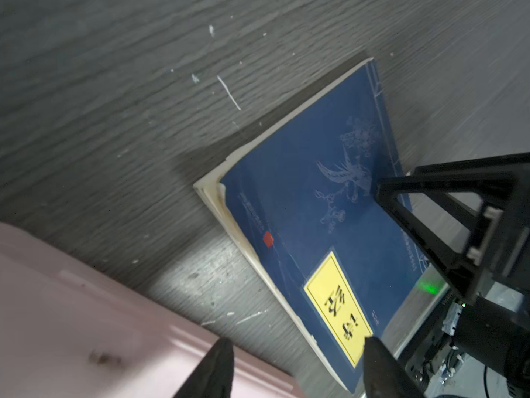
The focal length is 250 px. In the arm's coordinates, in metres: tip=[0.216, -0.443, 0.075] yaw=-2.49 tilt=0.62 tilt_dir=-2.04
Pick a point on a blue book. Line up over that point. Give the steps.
Blue book: pixel (288, 194)
Going straight down, the gripper lands at: (233, 286)
Error right in the image ≈ 0.029 m
Error up in the image ≈ 0.051 m
Image right, in the arm's axes = (cos(yaw), sin(yaw)) = (cos(-2.49), sin(-2.49)) = (-0.795, -0.606)
Image up, in the arm's axes = (-sin(yaw), cos(yaw)) = (0.606, -0.795)
Move = error right · image right + error up · image up = 0.029 · (-0.795, -0.606) + 0.051 · (0.606, -0.795) = (0.008, -0.058) m
New position = tip + move = (0.216, -0.443) + (0.008, -0.058) = (0.224, -0.501) m
Distance to move = √(0.008² + (-0.058)²) = 0.059 m
Lined up already (within 0.02 m)? 0.059 ≥ 0.02, so no
